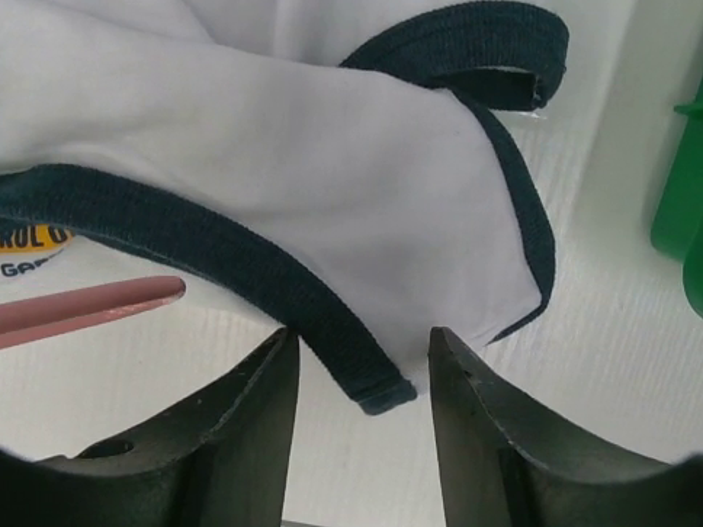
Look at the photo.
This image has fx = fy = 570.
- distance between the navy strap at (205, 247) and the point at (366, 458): 0.127 m
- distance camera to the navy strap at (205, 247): 0.137 m
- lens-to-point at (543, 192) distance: 0.204 m
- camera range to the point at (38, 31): 0.122 m
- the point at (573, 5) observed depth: 0.191 m
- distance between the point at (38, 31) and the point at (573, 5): 0.163 m
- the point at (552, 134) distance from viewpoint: 0.200 m
